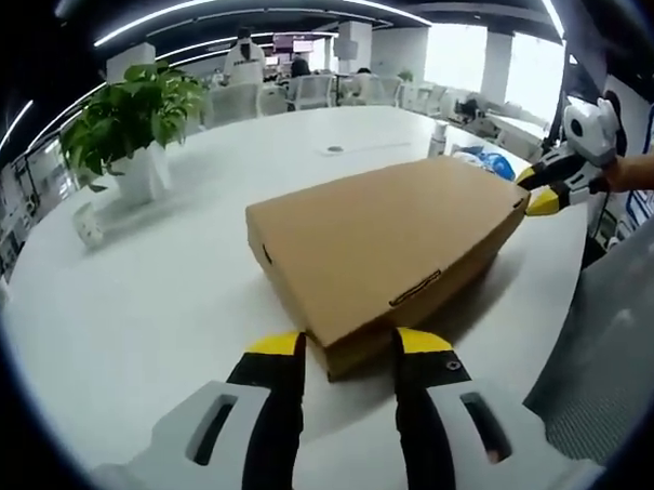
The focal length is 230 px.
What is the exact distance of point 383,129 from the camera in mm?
704

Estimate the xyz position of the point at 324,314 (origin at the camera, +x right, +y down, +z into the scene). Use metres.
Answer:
(-0.001, 0.034, 0.108)

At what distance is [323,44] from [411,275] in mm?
7061

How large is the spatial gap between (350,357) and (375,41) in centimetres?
760.9

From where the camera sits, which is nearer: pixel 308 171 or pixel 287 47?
pixel 308 171

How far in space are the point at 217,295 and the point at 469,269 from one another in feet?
0.830

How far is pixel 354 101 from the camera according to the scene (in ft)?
9.459

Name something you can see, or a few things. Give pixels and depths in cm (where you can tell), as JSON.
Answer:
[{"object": "round white table", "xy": [149, 296]}, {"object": "brown cardboard shoe box", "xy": [384, 236], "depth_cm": 14.5}, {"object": "potted plant", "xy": [135, 111]}]

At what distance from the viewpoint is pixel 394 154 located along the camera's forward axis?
0.526m

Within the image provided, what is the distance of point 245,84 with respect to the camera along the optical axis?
4.477ft

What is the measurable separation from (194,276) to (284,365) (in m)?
0.233

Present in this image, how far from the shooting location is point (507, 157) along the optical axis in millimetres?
590

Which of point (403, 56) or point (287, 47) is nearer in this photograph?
point (287, 47)

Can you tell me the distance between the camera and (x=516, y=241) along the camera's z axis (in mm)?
284

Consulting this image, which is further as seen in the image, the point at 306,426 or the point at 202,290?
the point at 202,290

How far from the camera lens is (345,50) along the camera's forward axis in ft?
8.954

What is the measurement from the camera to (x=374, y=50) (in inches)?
189.51

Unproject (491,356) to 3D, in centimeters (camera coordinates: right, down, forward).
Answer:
(16.2, 11.7, 16.7)
